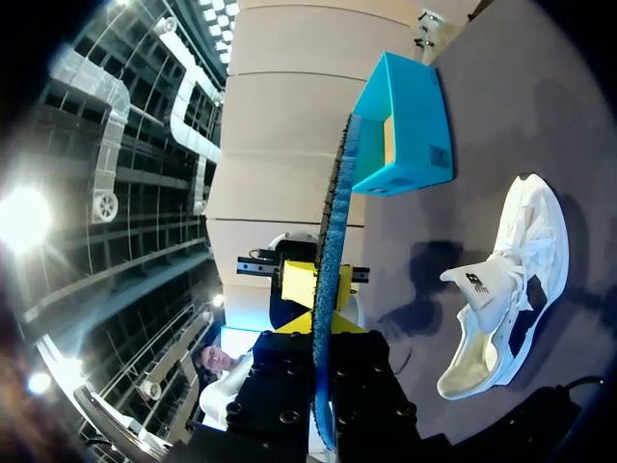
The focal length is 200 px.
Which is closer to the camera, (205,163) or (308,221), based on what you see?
(308,221)

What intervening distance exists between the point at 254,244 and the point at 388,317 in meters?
1.388

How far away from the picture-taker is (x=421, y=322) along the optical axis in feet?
1.368

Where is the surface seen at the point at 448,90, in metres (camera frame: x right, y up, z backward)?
(0.279, 0.324, -0.292)

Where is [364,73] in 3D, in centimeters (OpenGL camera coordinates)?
(40.6, 155.3, -143.5)

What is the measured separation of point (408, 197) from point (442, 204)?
161 mm

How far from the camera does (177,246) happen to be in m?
5.733

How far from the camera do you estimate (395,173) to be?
14.47 inches

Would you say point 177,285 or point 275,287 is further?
point 177,285

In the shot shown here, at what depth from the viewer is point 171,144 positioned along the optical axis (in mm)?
4164

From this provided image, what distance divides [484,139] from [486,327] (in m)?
0.311

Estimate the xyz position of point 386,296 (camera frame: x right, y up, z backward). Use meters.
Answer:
(0.215, -0.200, -0.640)

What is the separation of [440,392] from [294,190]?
1669mm

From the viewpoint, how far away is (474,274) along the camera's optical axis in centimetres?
12.9

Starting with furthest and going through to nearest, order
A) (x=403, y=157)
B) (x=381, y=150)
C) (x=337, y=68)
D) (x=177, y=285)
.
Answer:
(x=177, y=285) > (x=337, y=68) > (x=381, y=150) > (x=403, y=157)

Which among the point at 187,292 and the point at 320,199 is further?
the point at 187,292

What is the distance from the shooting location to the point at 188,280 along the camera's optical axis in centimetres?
614.3

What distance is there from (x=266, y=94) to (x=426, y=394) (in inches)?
85.33

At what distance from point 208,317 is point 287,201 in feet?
24.322

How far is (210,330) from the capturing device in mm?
6612

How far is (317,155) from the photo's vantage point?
5.774ft

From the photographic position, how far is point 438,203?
0.393 m

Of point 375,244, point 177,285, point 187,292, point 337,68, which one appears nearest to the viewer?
point 375,244
